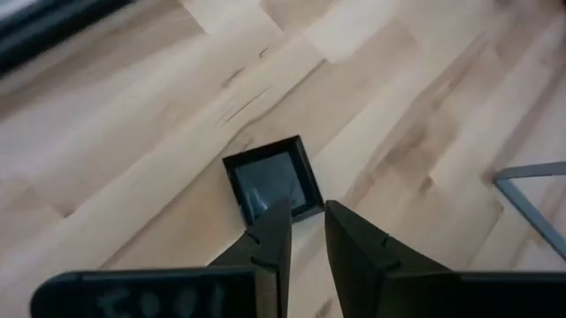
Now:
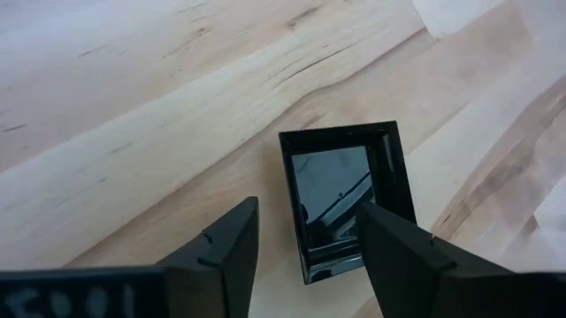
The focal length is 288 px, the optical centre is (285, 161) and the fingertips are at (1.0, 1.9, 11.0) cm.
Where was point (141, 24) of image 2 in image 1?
[133, 109]
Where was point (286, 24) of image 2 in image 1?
[221, 85]
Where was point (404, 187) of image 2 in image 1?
[312, 177]
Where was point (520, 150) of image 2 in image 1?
[413, 131]
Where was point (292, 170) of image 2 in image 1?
[236, 179]
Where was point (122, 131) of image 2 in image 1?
[131, 176]
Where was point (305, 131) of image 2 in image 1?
[239, 154]
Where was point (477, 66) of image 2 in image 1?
[370, 75]
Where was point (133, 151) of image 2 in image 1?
[138, 187]
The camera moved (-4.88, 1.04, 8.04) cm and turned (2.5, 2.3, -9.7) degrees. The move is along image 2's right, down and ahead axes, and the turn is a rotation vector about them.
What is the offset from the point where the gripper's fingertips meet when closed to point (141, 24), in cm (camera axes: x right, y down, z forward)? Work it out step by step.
In image 1: (133, 109)
Lens distortion: small
Corrected for the turn = (133, 109) rotated by (-2.5, -2.3, 9.7) degrees = (130, 95)
Disparity in y = 95 − 24 = 71 px
Pixels from centre = 95 − 161 = -66 px
Depth = (focal length × move down − pixels from centre × move ahead) / disparity = (288 × 1.04 − (-66) × 8.04) / 71 = (299.52 − (-530.64)) / 71 = 830.16 / 71 = 11.7 cm
Right of the camera ≈ -6.0 cm
Down from the camera ≈ -5.7 cm
Offset = (right, down, depth) − fingertips = (-6.0, -5.7, 11.7) − (1.0, 1.9, 11.0) = (-7.0, -7.6, 0.7) cm
Between the fingers? no
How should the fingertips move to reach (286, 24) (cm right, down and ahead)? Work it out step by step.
In image 1: (221, 85)
Lens distortion: small
Corrected for the turn = (221, 85) rotated by (-2.5, -2.3, 9.7) degrees = (222, 87)
Disparity in x = 222 − 286 = -64 px
Pixels from centre = 222 − 285 = -63 px
Depth = (focal length × move right − pixels from centre × move ahead) / disparity = (288 × (-4.88) − (-63) × 8.04) / (-64) = (-1405.44 − (-506.52)) / (-64) = -898.92 / (-64) = 14.0 cm
Right of the camera = (x − centre x) × depth / focal length = (286 − 285) × 14.0 / 288 = 0.0 cm
Down from the camera = (y − centre y) × depth / focal length = (24 − 161) × 14.0 / 288 = -6.7 cm
Offset = (right, down, depth) − fingertips = (0.0, -6.7, 14.0) − (1.0, 1.9, 11.0) = (-1.0, -8.6, 3.0) cm
Between the fingers? no
